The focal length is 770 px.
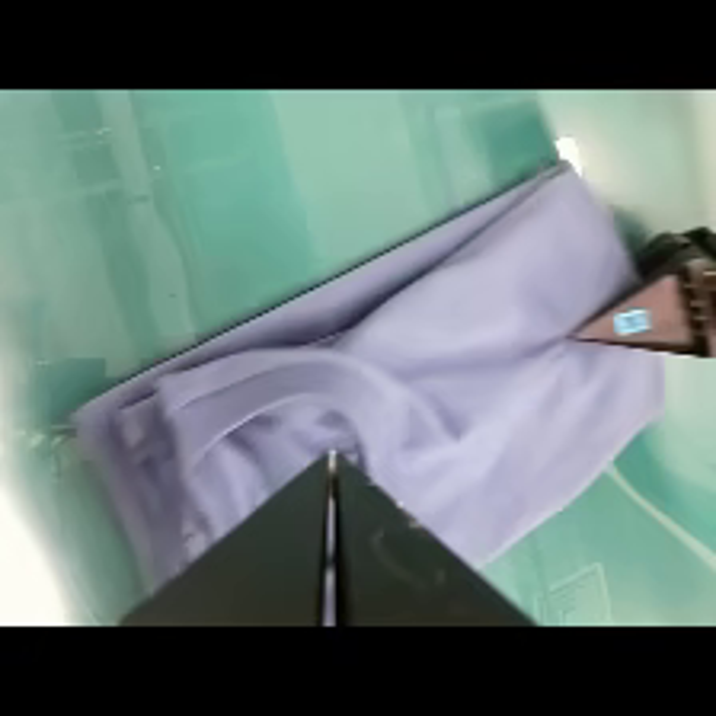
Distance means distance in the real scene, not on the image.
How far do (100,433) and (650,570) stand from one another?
41.1 cm

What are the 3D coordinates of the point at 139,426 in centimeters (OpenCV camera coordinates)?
(-8.9, 2.6, 35.2)

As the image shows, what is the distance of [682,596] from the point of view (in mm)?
568

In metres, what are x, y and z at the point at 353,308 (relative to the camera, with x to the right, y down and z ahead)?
(0.010, -0.033, 0.410)

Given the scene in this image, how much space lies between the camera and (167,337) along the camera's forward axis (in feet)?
1.228

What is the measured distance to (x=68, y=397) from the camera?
0.358 meters

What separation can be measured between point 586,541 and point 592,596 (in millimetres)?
38

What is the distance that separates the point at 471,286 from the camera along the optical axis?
42.8 cm

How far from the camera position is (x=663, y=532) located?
55.1cm

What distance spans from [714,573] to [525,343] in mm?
280

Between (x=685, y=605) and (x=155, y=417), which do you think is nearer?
(x=155, y=417)

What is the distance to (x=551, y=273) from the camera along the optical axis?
45.5cm

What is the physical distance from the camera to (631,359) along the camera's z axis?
487mm

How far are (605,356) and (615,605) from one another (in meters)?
0.182

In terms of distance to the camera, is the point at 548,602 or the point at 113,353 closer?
the point at 113,353

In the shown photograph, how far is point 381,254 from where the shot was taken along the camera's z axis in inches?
16.59

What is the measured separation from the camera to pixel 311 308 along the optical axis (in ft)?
1.310

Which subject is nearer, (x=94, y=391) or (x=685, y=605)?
(x=94, y=391)

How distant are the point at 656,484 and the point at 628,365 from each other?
0.110 meters

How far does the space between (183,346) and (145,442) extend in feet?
0.175

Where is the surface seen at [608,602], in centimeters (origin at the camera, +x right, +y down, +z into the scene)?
(18.9, 16.0, 52.9)
